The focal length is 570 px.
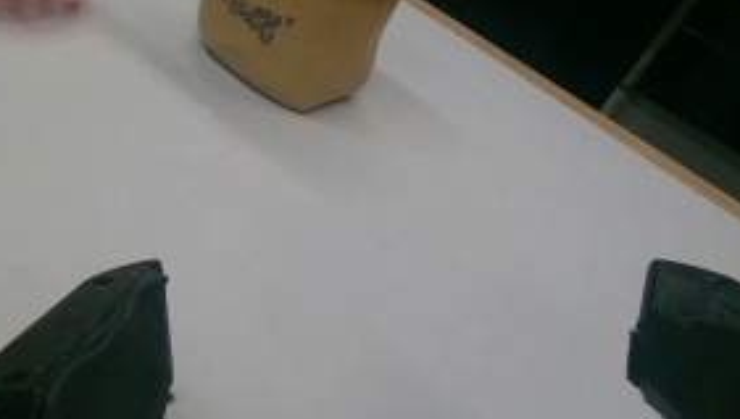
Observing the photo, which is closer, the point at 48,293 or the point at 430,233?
the point at 48,293

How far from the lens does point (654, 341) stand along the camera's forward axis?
0.090 metres

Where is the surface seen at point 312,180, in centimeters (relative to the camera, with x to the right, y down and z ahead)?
(-2.3, -1.1, 23.0)

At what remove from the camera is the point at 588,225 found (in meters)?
0.288

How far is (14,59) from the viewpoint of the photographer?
218 mm

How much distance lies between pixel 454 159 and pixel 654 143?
1.547 m

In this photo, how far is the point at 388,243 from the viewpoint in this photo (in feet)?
0.712

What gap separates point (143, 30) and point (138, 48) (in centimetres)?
1.9

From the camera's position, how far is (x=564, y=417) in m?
0.182

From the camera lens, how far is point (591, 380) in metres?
0.200

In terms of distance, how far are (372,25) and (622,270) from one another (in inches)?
6.28

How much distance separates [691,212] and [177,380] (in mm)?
326

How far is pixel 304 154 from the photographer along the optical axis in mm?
242

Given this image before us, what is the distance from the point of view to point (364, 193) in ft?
0.777

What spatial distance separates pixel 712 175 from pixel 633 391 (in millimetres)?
1601

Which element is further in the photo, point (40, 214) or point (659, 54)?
point (659, 54)

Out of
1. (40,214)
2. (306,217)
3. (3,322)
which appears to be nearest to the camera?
(3,322)

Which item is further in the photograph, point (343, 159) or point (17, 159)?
point (343, 159)

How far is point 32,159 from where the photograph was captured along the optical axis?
0.596ft

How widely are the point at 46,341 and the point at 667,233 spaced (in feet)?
1.052

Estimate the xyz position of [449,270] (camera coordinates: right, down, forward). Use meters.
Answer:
(0.030, 0.023, 0.219)

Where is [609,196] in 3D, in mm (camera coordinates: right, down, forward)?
(133, -7, 323)

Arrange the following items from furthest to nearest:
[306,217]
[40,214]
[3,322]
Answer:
[306,217] → [40,214] → [3,322]
